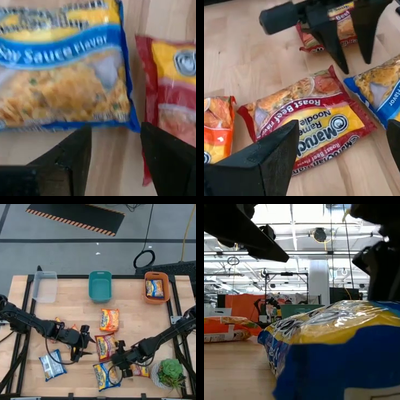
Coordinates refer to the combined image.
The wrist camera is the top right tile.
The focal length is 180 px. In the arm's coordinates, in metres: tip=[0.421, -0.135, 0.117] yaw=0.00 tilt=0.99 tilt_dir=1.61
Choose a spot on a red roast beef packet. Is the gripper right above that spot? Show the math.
Red roast beef packet: pixel (311, 122)
Where the gripper would land: (342, 176)
Error right in the image ≈ -0.035 m
Error up in the image ≈ 0.052 m
Image right, in the arm's axes = (cos(yaw), sin(yaw)) = (cos(0.00), sin(0.00)) = (1.000, 0.000)
Image up, in the arm's axes = (-sin(yaw), cos(yaw)) = (0.000, 1.000)
Move = error right × image right + error up × image up = -0.035 × (1.000, 0.000) + 0.052 × (0.000, 1.000) = (-0.035, 0.052) m
Target = tip + move = (0.421, -0.135) + (-0.035, 0.052) = (0.386, -0.083) m
Distance to move = √((-0.035)² + 0.052²) = 0.063 m
Lined up (within 0.02 m)? 0.063 ≥ 0.02, so no
